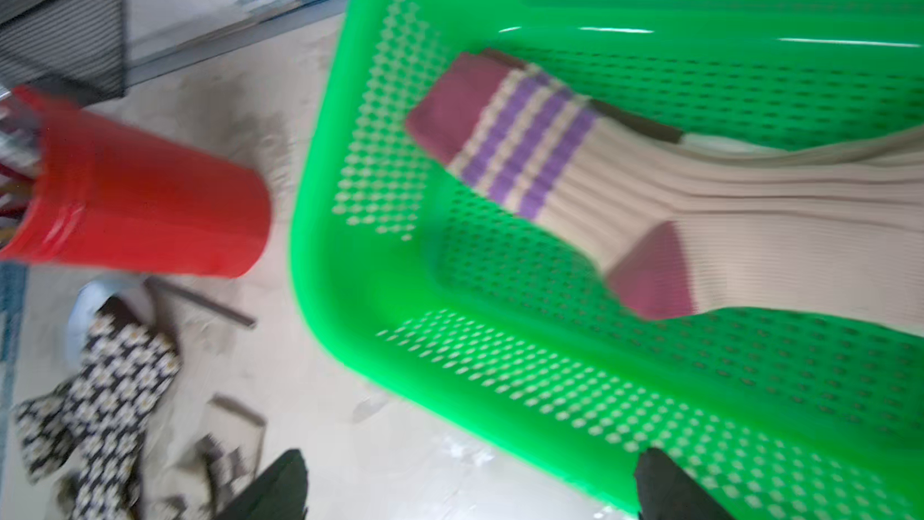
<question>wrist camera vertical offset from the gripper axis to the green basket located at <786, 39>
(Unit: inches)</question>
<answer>up: 3.9 in</answer>
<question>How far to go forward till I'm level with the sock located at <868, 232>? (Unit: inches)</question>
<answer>4.2 in</answer>
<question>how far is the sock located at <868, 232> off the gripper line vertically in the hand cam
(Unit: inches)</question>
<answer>up: 0.8 in</answer>
